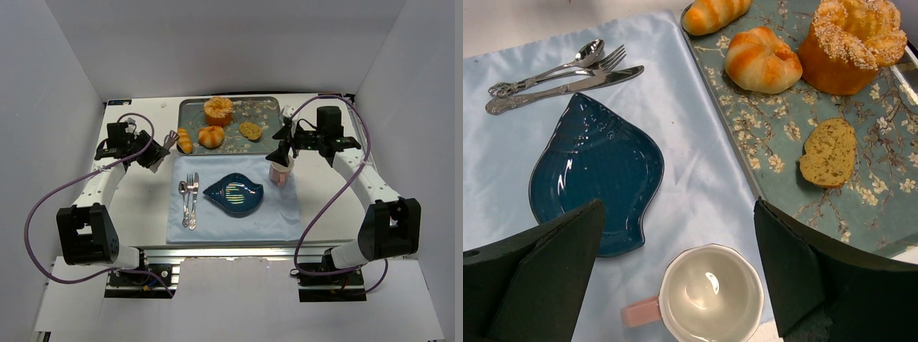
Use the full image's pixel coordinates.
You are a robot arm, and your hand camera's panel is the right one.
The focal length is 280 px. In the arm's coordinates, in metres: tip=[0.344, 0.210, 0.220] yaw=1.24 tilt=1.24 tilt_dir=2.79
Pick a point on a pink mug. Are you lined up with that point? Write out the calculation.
Pink mug: pixel (712, 292)
Where the gripper would land if lowered straight down: (677, 246)
Offset right in the picture ≈ 0.040 m
Offset up in the picture ≈ -0.051 m
Picture right, in the arm's axes = (cos(yaw), sin(yaw)) = (cos(1.24), sin(1.24)) = (0.325, 0.946)
Picture up, in the arm's axes = (-sin(yaw), cos(yaw)) = (-0.946, 0.325)
Move = offset right × picture right + offset up × picture up = 0.040 × (0.325, 0.946) + (-0.051) × (-0.946, 0.325) = (0.061, 0.021) m
New position = tip + move = (0.344, 0.210) + (0.061, 0.021) = (0.405, 0.231) m
Length of the move = √(0.061² + 0.021²) = 0.065 m
Lined up (within 0.02 m)? 0.065 ≥ 0.02, so no
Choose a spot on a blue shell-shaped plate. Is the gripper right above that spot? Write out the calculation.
Blue shell-shaped plate: pixel (594, 172)
Where the gripper would land if lowered straight down: (677, 246)
Offset right in the picture ≈ -0.105 m
Offset up in the picture ≈ 0.089 m
Picture right, in the arm's axes = (cos(yaw), sin(yaw)) = (cos(1.24), sin(1.24)) = (0.325, 0.946)
Picture up, in the arm's axes = (-sin(yaw), cos(yaw)) = (-0.946, 0.325)
Move = offset right × picture right + offset up × picture up = -0.105 × (0.325, 0.946) + 0.089 × (-0.946, 0.325) = (-0.118, -0.070) m
New position = tip + move = (0.344, 0.210) + (-0.118, -0.070) = (0.226, 0.140) m
Length of the move = √((-0.118)² + (-0.070)²) = 0.137 m
Lined up (within 0.02 m)? 0.137 ≥ 0.02, so no
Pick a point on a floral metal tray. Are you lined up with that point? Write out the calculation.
Floral metal tray: pixel (776, 136)
Where the gripper would land if lowered straight down: (677, 246)
Offset right in the picture ≈ 0.133 m
Offset up in the picture ≈ 0.148 m
Picture right, in the arm's axes = (cos(yaw), sin(yaw)) = (cos(1.24), sin(1.24)) = (0.325, 0.946)
Picture up, in the arm's axes = (-sin(yaw), cos(yaw)) = (-0.946, 0.325)
Move = offset right × picture right + offset up × picture up = 0.133 × (0.325, 0.946) + 0.148 × (-0.946, 0.325) = (-0.097, 0.174) m
New position = tip + move = (0.344, 0.210) + (-0.097, 0.174) = (0.247, 0.384) m
Length of the move = √((-0.097)² + 0.174²) = 0.199 m
Lined up (within 0.02 m)? 0.199 ≥ 0.02, so no
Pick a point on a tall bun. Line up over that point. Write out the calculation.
Tall bun: pixel (850, 46)
Where the gripper would land if lowered straight down: (677, 246)
Offset right in the picture ≈ 0.207 m
Offset up in the picture ≈ 0.231 m
Picture right, in the arm's axes = (cos(yaw), sin(yaw)) = (cos(1.24), sin(1.24)) = (0.325, 0.946)
Picture up, in the arm's axes = (-sin(yaw), cos(yaw)) = (-0.946, 0.325)
Move = offset right × picture right + offset up × picture up = 0.207 × (0.325, 0.946) + 0.231 × (-0.946, 0.325) = (-0.151, 0.271) m
New position = tip + move = (0.344, 0.210) + (-0.151, 0.271) = (0.193, 0.481) m
Length of the move = √((-0.151)² + 0.271²) = 0.310 m
Lined up already (within 0.02 m)? 0.310 ≥ 0.02, so no
